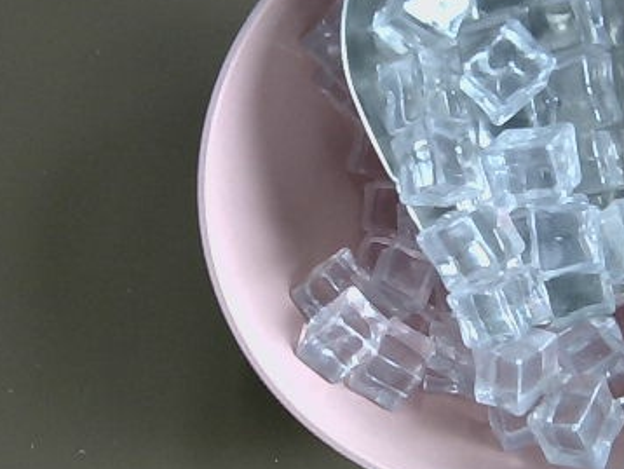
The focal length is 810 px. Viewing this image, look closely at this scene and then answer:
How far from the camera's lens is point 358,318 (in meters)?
0.277

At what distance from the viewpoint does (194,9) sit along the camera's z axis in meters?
0.372

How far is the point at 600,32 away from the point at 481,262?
8.1 centimetres

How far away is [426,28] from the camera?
0.251 m

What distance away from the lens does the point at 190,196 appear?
367 millimetres

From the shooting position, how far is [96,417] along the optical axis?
1.207ft

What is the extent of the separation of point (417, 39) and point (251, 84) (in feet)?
0.190

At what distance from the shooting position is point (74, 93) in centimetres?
38.1

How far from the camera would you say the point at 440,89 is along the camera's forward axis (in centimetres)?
25.4

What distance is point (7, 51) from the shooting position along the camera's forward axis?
0.389 meters

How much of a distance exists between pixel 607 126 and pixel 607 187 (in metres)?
0.019

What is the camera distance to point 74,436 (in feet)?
1.212

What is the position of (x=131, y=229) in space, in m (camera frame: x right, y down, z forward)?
(-0.079, -0.002, 0.371)

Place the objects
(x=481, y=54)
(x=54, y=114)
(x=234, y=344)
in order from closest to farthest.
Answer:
1. (x=481, y=54)
2. (x=234, y=344)
3. (x=54, y=114)

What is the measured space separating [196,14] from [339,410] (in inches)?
7.76

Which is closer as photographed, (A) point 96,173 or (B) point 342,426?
(B) point 342,426

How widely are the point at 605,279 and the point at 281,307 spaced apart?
0.112 meters

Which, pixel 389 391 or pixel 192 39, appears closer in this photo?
pixel 389 391

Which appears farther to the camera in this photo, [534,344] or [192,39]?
[192,39]

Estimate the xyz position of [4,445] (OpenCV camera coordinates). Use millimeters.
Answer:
(-136, 95, 376)

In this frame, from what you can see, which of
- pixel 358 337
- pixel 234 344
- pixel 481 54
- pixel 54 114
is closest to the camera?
pixel 481 54

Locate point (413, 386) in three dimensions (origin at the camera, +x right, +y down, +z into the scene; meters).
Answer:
(0.036, 0.054, 0.285)

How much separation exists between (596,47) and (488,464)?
0.139 meters
